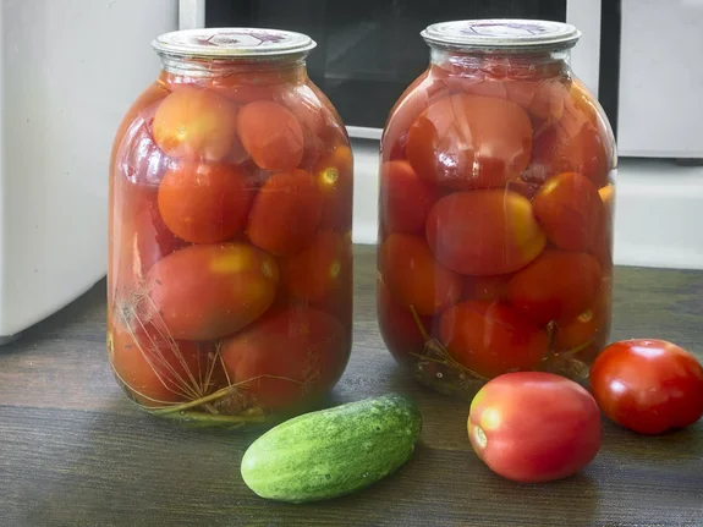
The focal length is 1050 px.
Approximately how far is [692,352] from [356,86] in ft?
1.49

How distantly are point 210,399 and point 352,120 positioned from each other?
0.50 m

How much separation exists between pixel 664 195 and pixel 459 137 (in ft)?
1.56

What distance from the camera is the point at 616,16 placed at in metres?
1.06

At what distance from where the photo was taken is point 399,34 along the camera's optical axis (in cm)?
110

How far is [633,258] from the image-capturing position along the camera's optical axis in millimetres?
1142

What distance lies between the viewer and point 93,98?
0.97 meters

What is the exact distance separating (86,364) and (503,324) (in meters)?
0.35

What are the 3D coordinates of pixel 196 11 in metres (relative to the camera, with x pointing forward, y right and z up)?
(1.11, -0.16, 0.27)

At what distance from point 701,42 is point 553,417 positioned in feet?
1.88

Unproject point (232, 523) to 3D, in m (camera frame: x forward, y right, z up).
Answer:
(0.62, -0.07, -0.15)

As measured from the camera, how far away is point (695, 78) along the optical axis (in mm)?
1081

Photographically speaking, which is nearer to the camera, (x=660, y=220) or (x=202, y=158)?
(x=202, y=158)

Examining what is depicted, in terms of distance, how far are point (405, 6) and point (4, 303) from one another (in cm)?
50

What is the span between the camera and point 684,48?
1076mm

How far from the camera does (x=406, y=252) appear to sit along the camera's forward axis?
77 cm

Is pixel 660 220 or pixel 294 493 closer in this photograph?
pixel 294 493

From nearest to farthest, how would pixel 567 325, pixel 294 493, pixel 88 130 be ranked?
pixel 294 493 < pixel 567 325 < pixel 88 130

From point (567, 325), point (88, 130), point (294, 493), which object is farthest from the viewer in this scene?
point (88, 130)

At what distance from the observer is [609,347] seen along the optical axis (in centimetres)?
77

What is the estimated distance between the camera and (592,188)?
75 cm

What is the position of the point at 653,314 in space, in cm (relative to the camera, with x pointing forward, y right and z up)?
(97, 28, -5)
